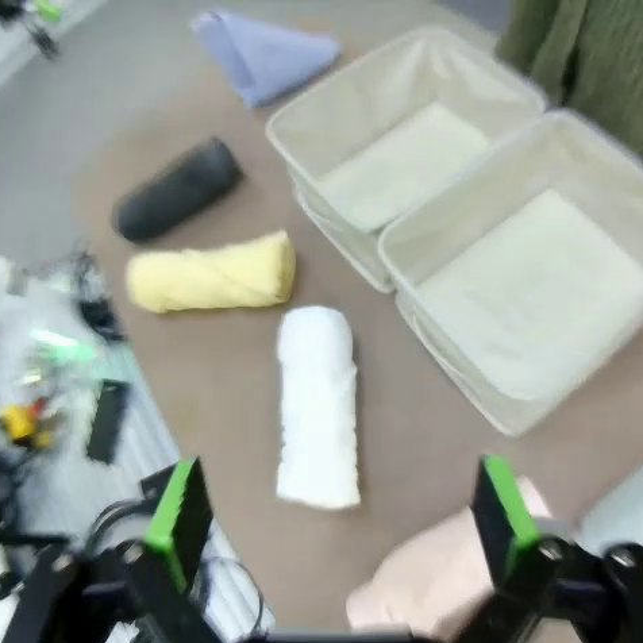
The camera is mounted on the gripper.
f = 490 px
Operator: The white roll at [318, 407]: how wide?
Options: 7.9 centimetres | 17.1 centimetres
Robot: 7.9 centimetres
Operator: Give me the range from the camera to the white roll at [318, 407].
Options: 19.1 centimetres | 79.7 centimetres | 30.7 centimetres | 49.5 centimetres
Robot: 49.5 centimetres
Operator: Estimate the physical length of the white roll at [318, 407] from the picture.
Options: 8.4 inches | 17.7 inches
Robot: 8.4 inches
